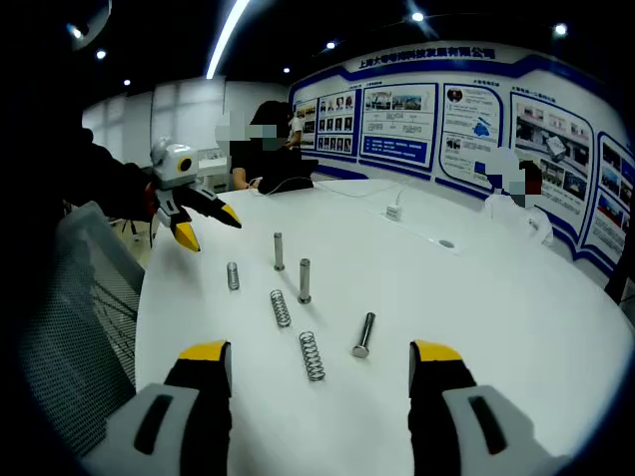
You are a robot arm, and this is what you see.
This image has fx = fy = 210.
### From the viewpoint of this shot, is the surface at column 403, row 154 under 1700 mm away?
no

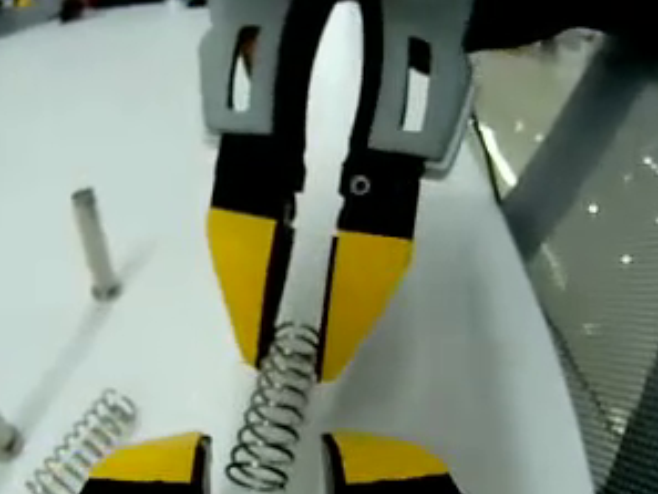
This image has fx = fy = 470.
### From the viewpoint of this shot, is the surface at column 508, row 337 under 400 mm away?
yes

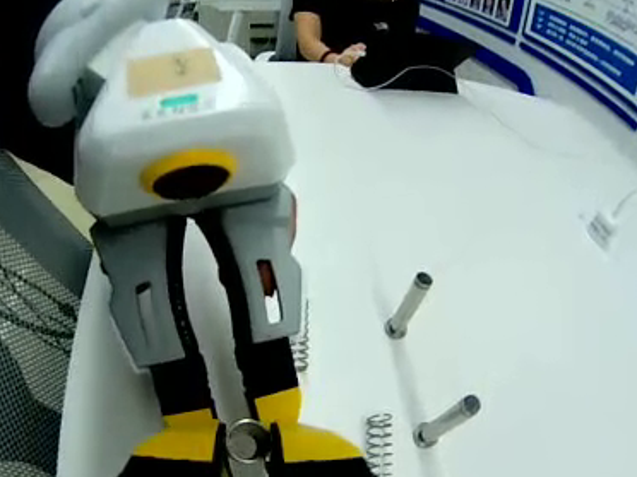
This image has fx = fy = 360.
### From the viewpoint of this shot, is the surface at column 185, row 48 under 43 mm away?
no

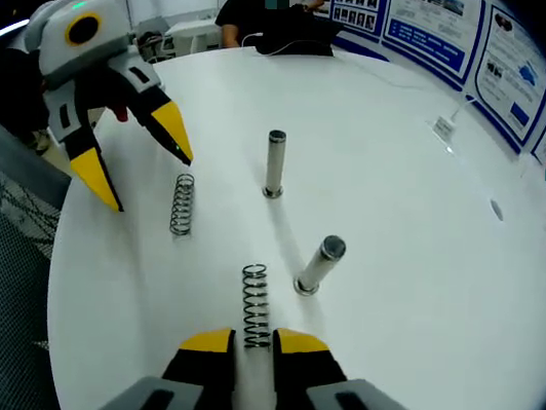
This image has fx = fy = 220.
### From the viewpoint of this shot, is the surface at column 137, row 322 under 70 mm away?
no

